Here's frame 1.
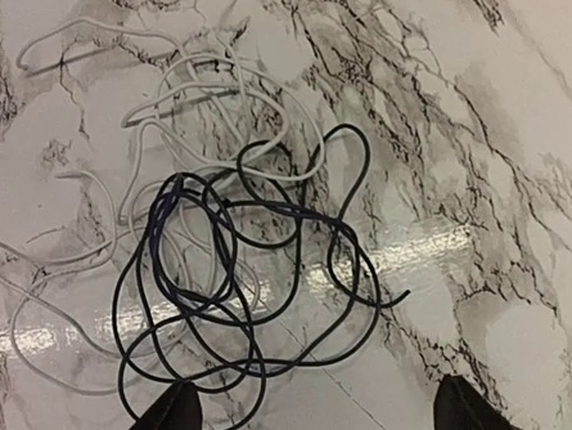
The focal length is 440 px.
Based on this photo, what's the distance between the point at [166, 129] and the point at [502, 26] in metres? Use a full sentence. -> The distance separating the point at [166, 129] and the point at [502, 26] is roughly 0.184 m.
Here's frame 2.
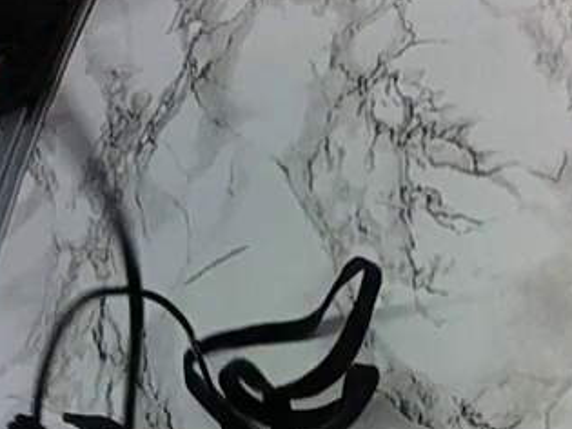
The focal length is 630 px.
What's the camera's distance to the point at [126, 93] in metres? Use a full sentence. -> In camera coordinates, the point at [126, 93] has a depth of 0.344 m.
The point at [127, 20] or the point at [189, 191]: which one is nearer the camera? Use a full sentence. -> In this photo, of the point at [127, 20] and the point at [189, 191], the one closer to the camera is the point at [189, 191].
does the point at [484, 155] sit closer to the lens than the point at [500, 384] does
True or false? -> False
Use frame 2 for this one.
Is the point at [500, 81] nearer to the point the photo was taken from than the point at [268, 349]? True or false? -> False
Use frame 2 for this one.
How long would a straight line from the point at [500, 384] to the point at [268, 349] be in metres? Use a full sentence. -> The estimated distance from the point at [268, 349] to the point at [500, 384] is 0.079 m.
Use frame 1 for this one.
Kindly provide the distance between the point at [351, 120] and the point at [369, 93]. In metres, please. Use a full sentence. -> The point at [369, 93] lies at a distance from the point at [351, 120] of about 0.017 m.
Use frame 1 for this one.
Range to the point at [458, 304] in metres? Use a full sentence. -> The distance from the camera to the point at [458, 304] is 0.183 m.
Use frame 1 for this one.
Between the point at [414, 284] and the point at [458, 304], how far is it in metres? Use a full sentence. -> Taking depth into account, the point at [458, 304] and the point at [414, 284] are 0.022 m apart.
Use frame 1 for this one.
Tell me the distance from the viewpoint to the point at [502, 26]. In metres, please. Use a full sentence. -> The point at [502, 26] lies at roughly 0.207 m from the camera.
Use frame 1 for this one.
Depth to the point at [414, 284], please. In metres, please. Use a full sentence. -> Looking through the camera, the point at [414, 284] is about 0.185 m away.
